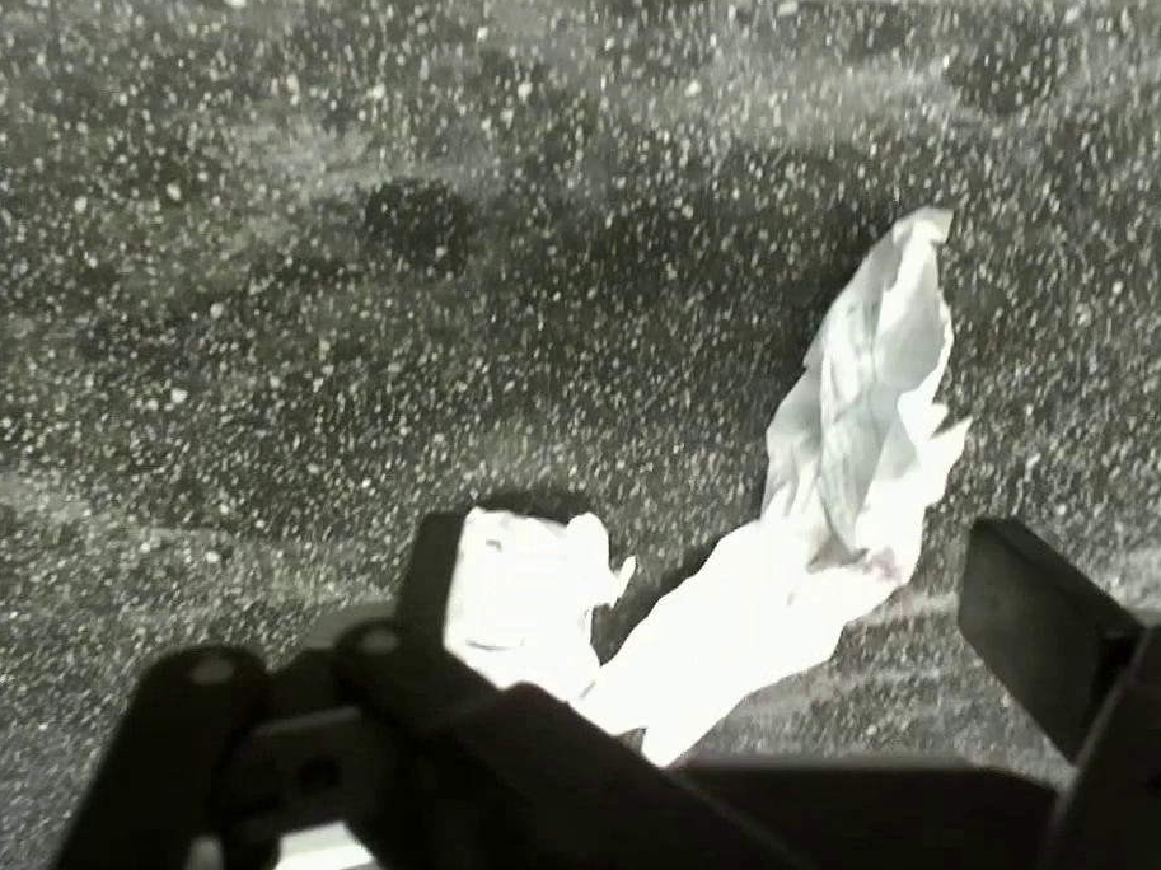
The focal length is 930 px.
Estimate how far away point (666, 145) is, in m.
0.28
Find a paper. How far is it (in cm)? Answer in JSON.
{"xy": [805, 569], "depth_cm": 34.8}
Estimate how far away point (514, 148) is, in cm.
27.3
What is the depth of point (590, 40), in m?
0.26
